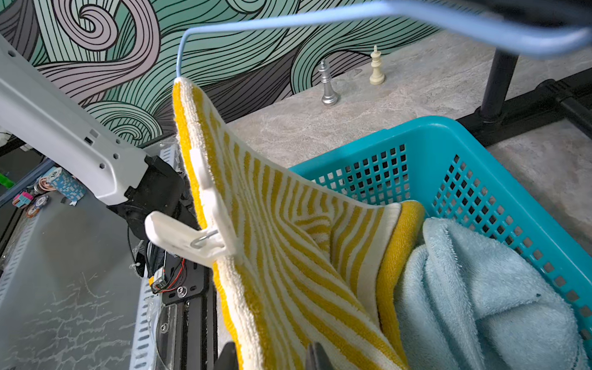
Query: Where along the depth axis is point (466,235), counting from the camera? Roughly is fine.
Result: 24 centimeters
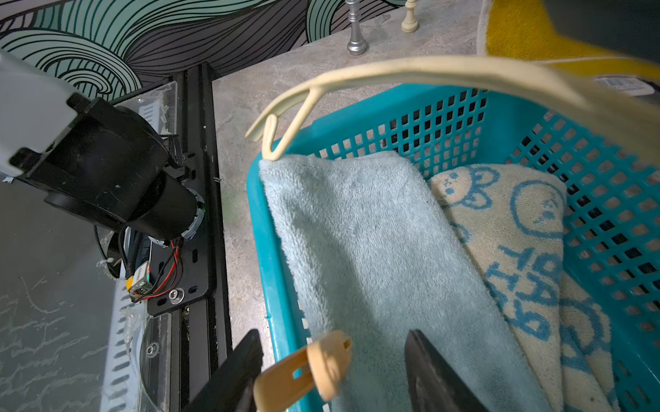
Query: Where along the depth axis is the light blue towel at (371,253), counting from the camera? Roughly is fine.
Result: 17 centimeters
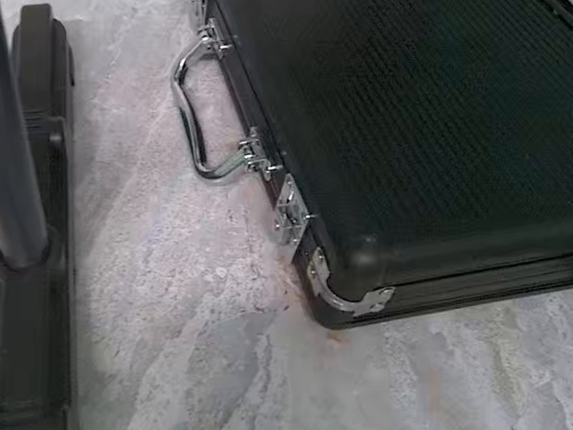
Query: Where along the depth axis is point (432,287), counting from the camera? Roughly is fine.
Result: 29 centimeters
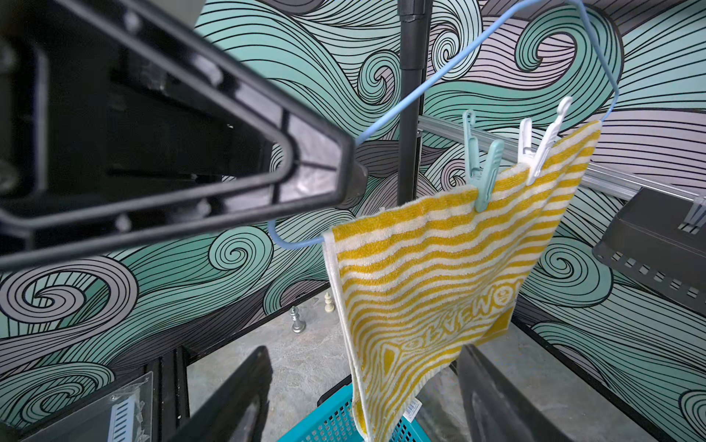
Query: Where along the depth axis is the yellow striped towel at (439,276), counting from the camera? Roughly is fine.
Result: 22 centimeters
